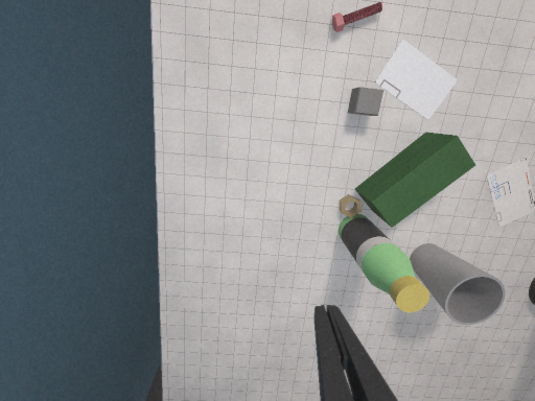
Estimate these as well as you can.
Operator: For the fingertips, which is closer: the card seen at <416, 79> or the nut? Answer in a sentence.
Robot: The nut is nearer.
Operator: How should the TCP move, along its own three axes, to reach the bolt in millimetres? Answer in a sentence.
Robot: That's 76mm to the right, 180mm up and 245mm forward.
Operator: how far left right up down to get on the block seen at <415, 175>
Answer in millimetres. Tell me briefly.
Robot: 145mm to the right and 13mm up.
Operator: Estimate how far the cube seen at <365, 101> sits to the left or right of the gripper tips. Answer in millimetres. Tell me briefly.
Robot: 91mm to the right.
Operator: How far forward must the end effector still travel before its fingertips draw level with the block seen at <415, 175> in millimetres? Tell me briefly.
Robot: Roughly 196mm ahead of the tips.
